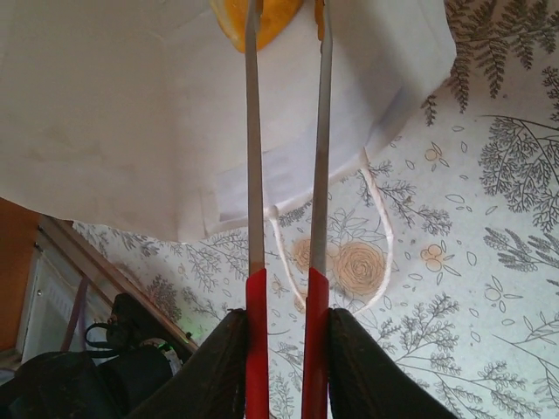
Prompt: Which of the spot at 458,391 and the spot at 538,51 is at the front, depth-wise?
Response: The spot at 538,51.

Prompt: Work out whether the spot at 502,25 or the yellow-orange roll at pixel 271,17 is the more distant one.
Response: The yellow-orange roll at pixel 271,17.

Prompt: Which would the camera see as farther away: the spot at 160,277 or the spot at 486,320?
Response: The spot at 160,277.

